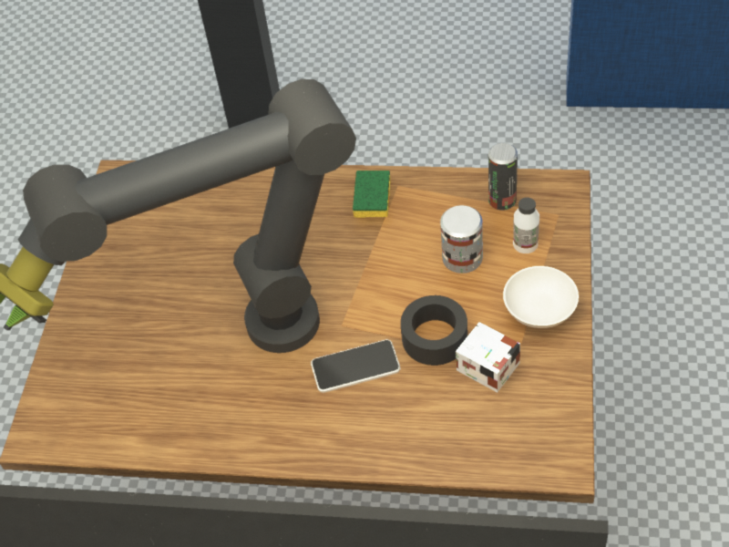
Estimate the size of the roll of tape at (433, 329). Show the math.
Real size ≈ 12.3 cm
Opposite edges: (433, 295), (433, 365)
Size in pixels = 365 − 295 = 70 px
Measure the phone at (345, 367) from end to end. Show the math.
Real size ≈ 14.4 cm
Opposite edges: (314, 376), (395, 355)
Size in pixels = √((395 − 314)² + (376 − 355)²) = 84 px
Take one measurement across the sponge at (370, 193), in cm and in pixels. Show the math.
Real size ≈ 6.6 cm
Opposite edges: (354, 193), (388, 193)
Size in pixels = 388 − 354 = 34 px
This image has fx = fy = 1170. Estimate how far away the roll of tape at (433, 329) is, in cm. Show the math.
Depth = focal length × real size / size in pixels = 1170 × 12.3 / 70 = 205.6 cm
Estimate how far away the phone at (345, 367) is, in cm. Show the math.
Depth = focal length × real size / size in pixels = 1170 × 14.4 / 84 = 200.6 cm
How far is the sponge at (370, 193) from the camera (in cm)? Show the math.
Depth = focal length × real size / size in pixels = 1170 × 6.6 / 34 = 227.1 cm
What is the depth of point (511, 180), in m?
2.150
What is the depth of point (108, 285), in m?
2.181
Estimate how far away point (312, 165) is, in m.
1.752
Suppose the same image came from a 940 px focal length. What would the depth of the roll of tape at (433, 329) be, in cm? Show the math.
Depth = focal length × real size / size in pixels = 940 × 12.3 / 70 = 165.2 cm
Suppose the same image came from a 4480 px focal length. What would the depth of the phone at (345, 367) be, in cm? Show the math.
Depth = focal length × real size / size in pixels = 4480 × 14.4 / 84 = 768.0 cm
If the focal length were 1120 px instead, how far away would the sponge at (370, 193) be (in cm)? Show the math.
Depth = focal length × real size / size in pixels = 1120 × 6.6 / 34 = 217.4 cm
